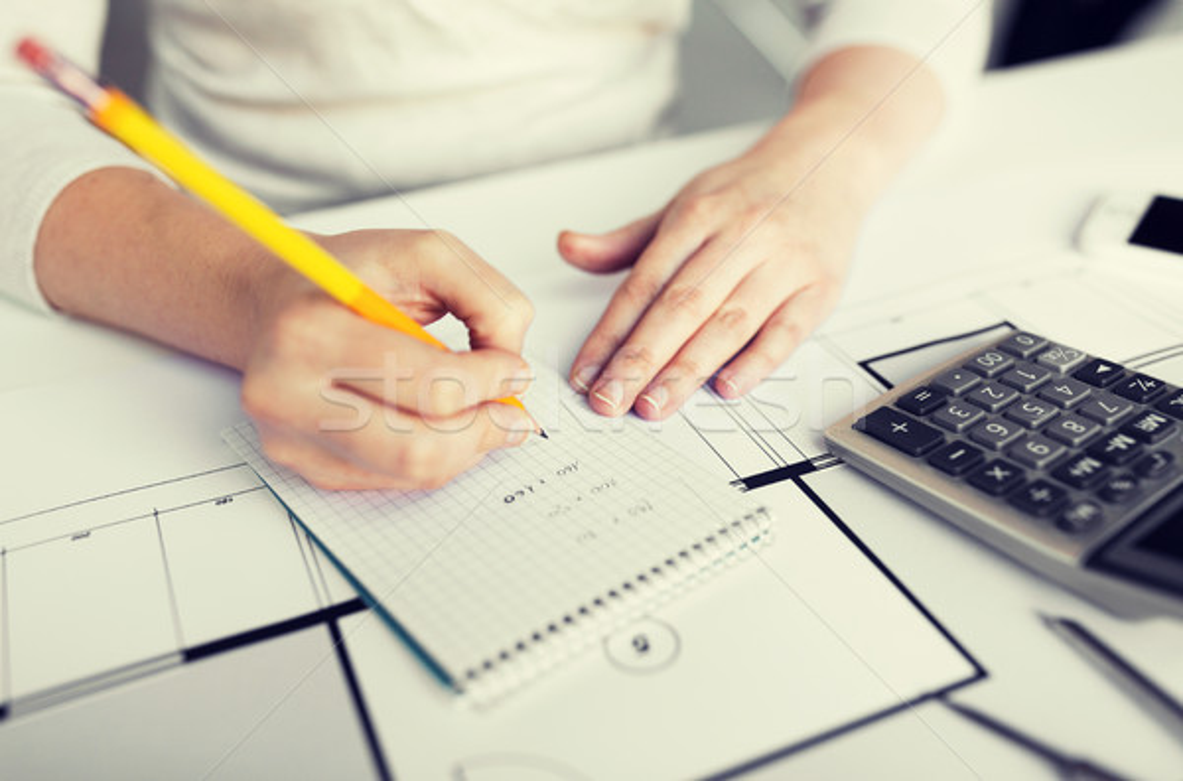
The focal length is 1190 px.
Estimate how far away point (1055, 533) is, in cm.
32.3
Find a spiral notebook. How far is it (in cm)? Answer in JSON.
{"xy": [525, 541], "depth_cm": 33.3}
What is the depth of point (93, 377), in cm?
41.1
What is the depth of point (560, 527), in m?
0.338
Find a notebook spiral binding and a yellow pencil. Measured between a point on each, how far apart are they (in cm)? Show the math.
Notebook spiral binding: at (612, 610), depth: about 31.3 cm
Yellow pencil: at (221, 192), depth: about 31.7 cm
Offset in the image plane: about 15.2 cm
Depth offset = 31.7 - 31.3 = 0.4 cm
Straight-line distance = sqrt(offset in the image plane^2 + depth offset^2) = sqrt(15.2^2 + 0.4^2) = 15.2 cm
